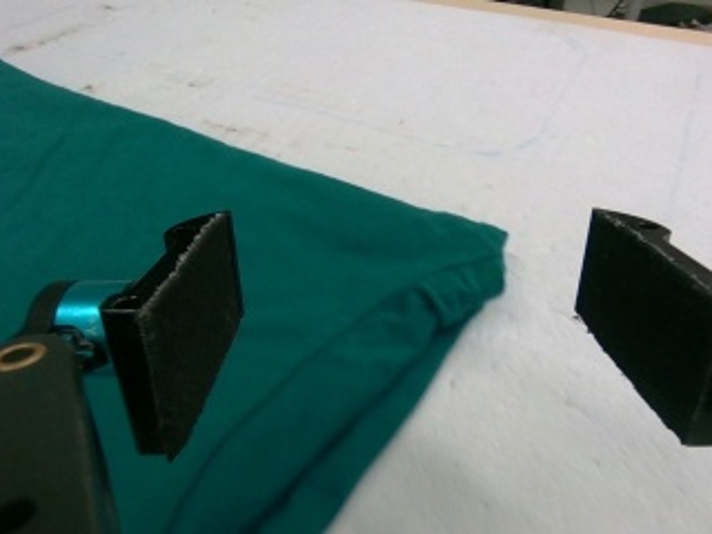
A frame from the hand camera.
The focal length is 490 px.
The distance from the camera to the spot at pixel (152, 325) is 7.1 cm.
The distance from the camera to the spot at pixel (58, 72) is 36.5 cm.
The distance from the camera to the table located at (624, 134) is 26.2 cm.
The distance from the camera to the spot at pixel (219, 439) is 14.5 cm.
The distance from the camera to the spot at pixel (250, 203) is 21.3 cm.
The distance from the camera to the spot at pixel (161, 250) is 20.1 cm.
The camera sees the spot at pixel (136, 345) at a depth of 6.9 cm.
